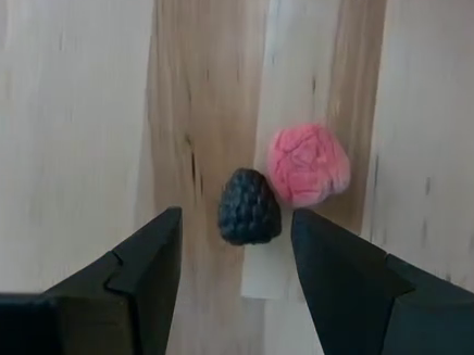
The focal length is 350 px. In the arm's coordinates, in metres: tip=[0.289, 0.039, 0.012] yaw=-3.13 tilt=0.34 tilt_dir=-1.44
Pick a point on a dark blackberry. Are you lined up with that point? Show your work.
Dark blackberry: at (249, 208)
Where the gripper would land: (243, 220)
Error right in the picture ≈ 0.002 m
Error up in the picture ≈ 0.004 m
Picture right, in the arm's axes = (cos(yaw), sin(yaw)) = (cos(-3.13), sin(-3.13)) = (-1.000, -0.012)
Picture up, in the arm's axes = (-sin(yaw), cos(yaw)) = (0.012, -1.000)
Move = error right × picture right + error up × picture up = 0.002 × (-1.000, -0.012) + 0.004 × (0.012, -1.000) = (-0.002, -0.004) m
New position = tip + move = (0.289, 0.039) + (-0.002, -0.004) = (0.287, 0.035) m
Distance to move = √((-0.002)² + (-0.004)²) = 0.004 m
Lined up (within 0.02 m)? 0.004 < 0.02, so yes
